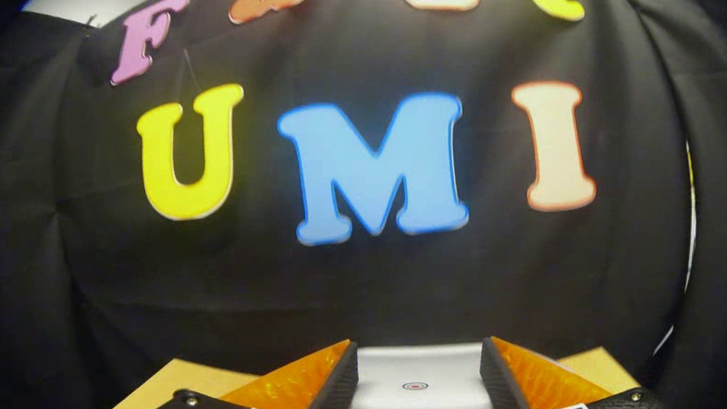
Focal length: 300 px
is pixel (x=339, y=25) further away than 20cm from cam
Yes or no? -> yes
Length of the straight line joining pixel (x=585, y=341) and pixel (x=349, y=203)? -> approximately 68.1cm
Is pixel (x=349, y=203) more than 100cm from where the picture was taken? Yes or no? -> no
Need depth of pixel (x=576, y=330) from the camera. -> approximately 50.2cm
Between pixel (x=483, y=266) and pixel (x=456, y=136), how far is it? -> approximately 29.1cm
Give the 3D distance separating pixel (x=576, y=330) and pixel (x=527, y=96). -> approximately 62.3cm
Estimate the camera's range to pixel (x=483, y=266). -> approximately 53.3cm
